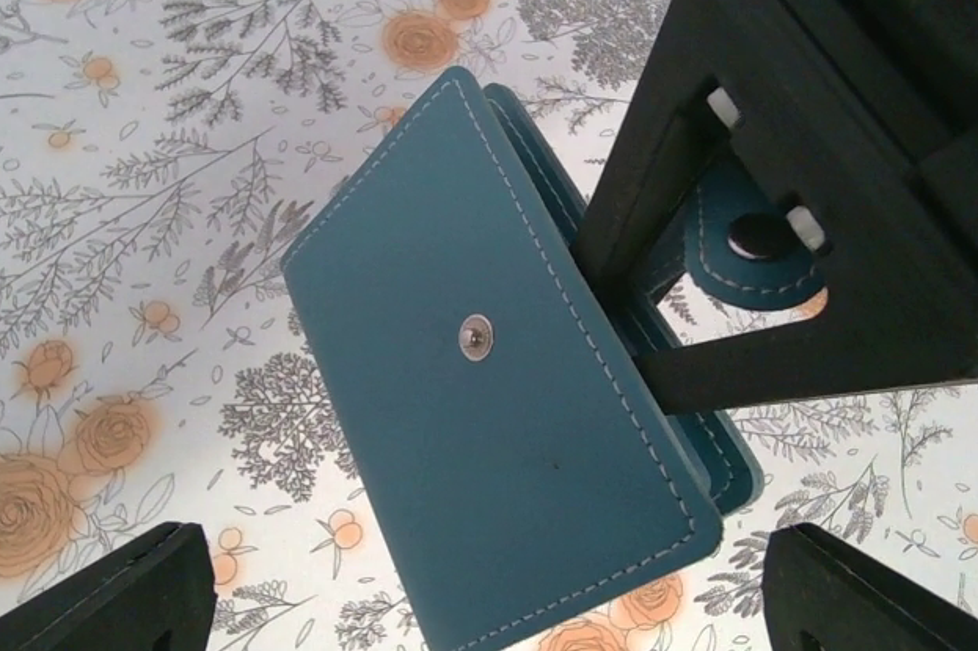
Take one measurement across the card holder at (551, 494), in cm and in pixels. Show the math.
Real size ≈ 10.1 cm
Opposite edges: (397, 128), (611, 597)
Apparent size = √((611 - 397)² + (597 - 128)²) = 516 px
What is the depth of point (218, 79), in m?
0.328
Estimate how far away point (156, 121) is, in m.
0.314
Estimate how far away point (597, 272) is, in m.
0.118
